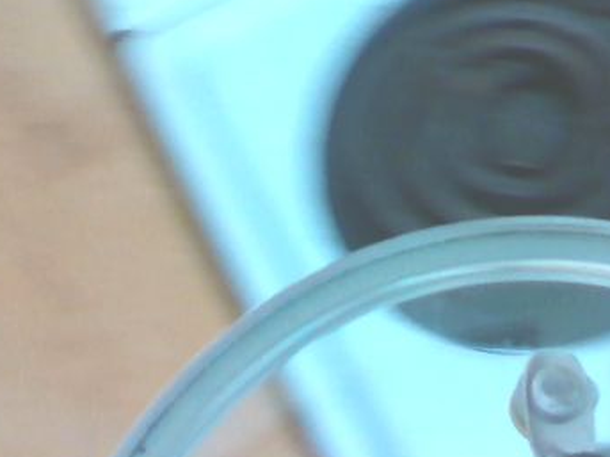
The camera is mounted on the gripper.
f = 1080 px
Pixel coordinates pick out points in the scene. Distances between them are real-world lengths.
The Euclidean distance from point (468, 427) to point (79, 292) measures 6.3 inches.
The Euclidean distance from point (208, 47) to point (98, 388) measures 6.0 inches.
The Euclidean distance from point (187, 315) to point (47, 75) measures 5.0 inches.
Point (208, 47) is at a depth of 18.4 inches.
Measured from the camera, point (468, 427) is 15.7 inches away.
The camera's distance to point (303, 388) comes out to 16.2 inches.
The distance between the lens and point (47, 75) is 18.4 inches.
